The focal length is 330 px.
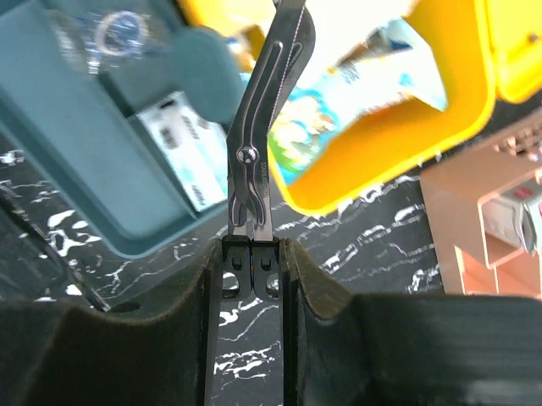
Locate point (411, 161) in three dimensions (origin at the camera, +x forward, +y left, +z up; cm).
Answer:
(22.6, -9.5, 3.1)

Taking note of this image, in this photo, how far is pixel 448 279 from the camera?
43.2 centimetres

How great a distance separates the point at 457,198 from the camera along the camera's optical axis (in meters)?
0.33

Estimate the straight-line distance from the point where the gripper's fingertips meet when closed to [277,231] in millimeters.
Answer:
215

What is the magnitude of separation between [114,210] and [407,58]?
276 millimetres

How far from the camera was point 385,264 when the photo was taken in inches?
16.41

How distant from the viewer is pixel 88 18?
25.1 centimetres

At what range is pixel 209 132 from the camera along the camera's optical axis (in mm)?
290

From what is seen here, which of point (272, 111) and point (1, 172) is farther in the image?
point (1, 172)

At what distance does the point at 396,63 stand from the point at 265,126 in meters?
0.16

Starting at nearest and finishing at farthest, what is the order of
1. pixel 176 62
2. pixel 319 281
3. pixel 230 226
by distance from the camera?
pixel 319 281, pixel 230 226, pixel 176 62

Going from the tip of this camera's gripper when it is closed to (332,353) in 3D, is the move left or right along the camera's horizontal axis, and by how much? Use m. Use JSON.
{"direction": "right", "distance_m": 0.017}

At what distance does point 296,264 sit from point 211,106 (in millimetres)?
110

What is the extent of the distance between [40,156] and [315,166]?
0.727 feet

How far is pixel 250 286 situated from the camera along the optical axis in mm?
147

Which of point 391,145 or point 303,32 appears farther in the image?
point 391,145

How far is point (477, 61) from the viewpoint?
21.6 cm

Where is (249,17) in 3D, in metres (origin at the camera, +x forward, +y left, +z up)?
(0.210, 0.014, 0.120)

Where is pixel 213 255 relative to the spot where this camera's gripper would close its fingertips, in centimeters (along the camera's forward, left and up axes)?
(-3.4, 1.2, 0.0)

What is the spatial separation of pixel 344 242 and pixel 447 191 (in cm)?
12.2

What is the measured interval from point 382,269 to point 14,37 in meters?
0.43

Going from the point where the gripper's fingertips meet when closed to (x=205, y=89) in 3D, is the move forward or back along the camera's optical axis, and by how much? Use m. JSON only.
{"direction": "forward", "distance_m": 0.025}

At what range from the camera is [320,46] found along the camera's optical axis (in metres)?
0.22

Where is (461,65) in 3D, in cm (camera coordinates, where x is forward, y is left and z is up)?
(22.8, -13.2, 9.7)

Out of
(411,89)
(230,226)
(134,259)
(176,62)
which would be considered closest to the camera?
(230,226)

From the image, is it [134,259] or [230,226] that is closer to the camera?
[230,226]

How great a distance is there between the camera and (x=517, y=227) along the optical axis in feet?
0.96
